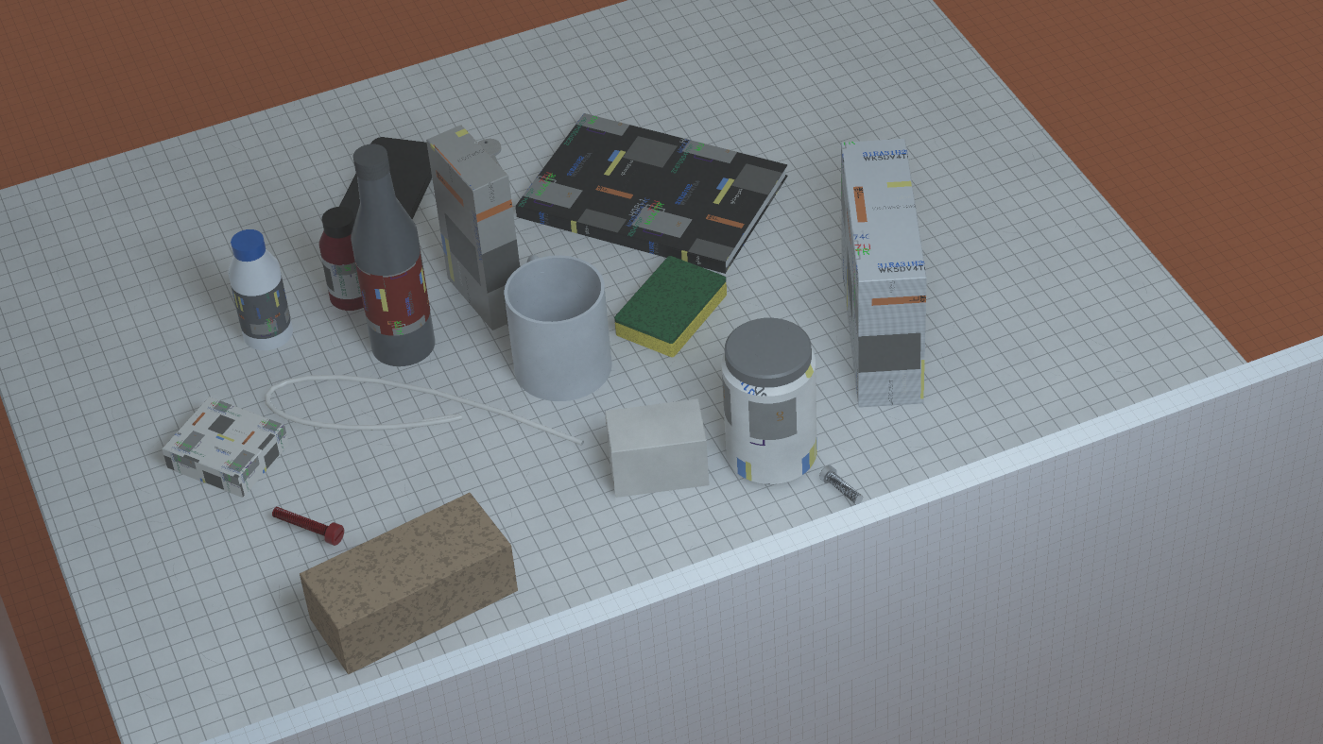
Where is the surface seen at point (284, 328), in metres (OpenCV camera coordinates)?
(-0.353, -0.041, 2.398)

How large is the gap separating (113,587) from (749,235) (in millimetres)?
699

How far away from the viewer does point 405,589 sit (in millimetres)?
2104

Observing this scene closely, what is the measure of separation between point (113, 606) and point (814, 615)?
685 millimetres

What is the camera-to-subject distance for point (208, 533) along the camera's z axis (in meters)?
2.24

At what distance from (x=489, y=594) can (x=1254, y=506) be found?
0.64 m

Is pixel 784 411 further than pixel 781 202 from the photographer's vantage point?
No

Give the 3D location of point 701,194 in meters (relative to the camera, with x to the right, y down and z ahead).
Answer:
(0.039, -0.173, 2.504)

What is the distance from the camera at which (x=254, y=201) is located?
255.7cm

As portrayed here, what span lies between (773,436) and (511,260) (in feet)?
1.07

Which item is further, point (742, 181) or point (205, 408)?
point (742, 181)

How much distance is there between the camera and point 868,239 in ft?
7.33

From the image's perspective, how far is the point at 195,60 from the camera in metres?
3.97

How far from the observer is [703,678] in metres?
1.82

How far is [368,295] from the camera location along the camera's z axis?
232.5 centimetres

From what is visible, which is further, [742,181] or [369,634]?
[742,181]

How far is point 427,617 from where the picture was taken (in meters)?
2.13
